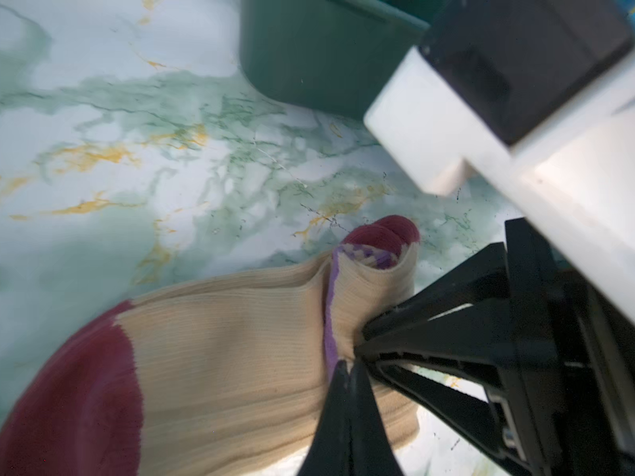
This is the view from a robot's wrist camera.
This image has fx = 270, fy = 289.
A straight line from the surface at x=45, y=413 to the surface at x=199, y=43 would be 17.3 centimeters long.
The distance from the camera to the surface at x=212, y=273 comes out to 14.3 centimeters.
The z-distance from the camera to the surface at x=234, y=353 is 13.0 centimeters.
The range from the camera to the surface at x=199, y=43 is 15.9 centimeters.
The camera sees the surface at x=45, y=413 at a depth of 10.6 centimeters.
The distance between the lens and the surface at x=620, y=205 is 5.4 centimeters.
